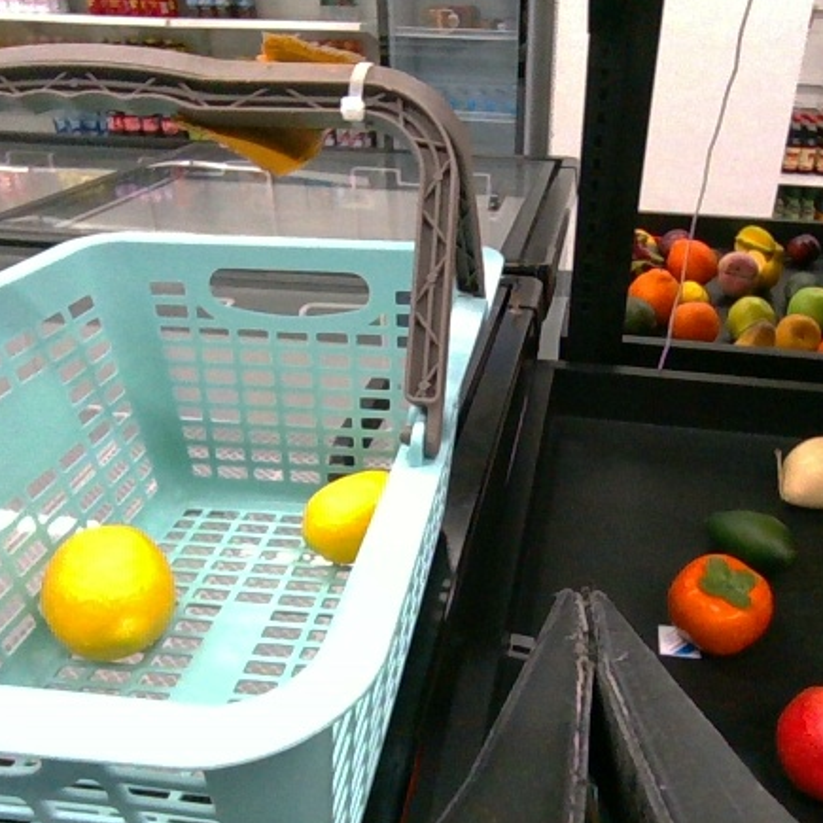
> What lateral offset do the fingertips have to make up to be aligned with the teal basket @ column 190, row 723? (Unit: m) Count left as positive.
0.079
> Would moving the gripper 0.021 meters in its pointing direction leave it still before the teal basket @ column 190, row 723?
yes
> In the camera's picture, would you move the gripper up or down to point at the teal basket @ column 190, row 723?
down
